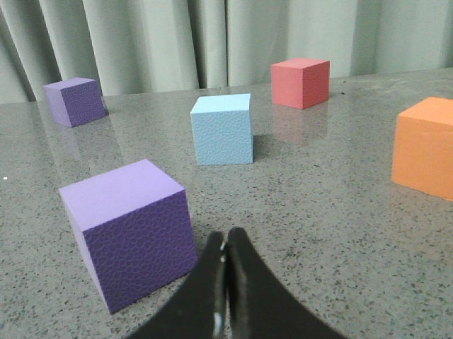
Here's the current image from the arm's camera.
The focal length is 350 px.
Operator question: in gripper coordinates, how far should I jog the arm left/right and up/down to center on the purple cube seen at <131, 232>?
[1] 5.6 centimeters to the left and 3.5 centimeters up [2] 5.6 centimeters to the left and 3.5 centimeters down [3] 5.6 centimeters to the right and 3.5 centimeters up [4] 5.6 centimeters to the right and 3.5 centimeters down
[2] 5.6 centimeters to the left and 3.5 centimeters down
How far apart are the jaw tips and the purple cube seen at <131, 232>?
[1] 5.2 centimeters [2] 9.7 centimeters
[2] 9.7 centimeters
